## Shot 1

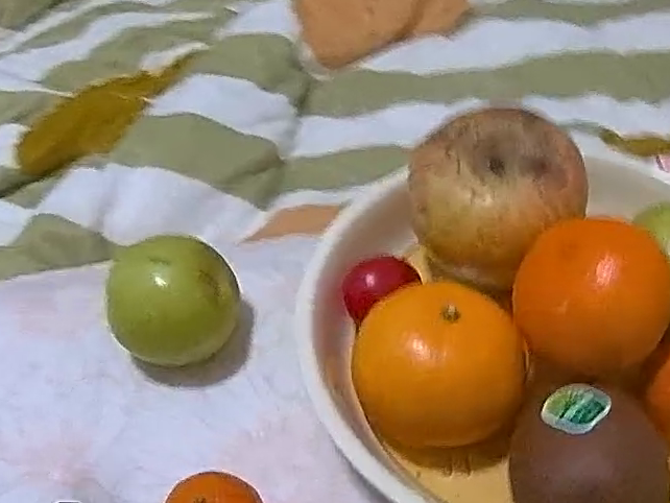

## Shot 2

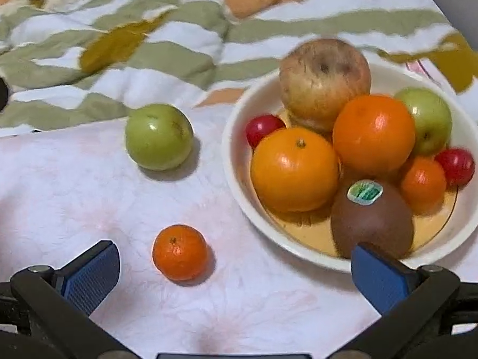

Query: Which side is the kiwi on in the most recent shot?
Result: right
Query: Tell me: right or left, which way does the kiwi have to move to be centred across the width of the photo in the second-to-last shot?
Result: left
